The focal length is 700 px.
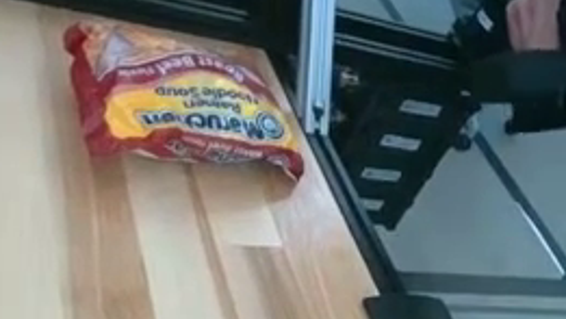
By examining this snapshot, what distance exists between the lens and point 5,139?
1.340 ft

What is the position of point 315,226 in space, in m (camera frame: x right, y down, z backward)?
(0.022, 0.044, -0.448)

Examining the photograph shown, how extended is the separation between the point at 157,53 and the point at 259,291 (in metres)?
0.166

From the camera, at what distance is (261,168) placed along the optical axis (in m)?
0.478

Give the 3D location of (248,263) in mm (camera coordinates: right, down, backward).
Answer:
(-19, 60, -400)

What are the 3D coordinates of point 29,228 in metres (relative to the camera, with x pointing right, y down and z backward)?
(-0.127, 0.036, -0.363)

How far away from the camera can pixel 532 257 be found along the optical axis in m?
2.149

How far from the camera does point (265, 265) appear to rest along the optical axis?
40.4 cm

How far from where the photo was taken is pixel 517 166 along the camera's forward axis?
262.6 centimetres

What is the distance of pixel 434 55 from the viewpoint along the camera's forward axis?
691 millimetres

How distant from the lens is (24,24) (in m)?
0.506

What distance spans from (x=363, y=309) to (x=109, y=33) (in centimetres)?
23.0

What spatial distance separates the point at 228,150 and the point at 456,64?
0.339m

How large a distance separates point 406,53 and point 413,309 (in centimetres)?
32.4

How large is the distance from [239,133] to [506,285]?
5.671 ft

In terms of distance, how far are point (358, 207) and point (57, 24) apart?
24.7 centimetres

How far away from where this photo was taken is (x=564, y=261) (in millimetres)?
2206

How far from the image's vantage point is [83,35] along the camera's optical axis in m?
0.456
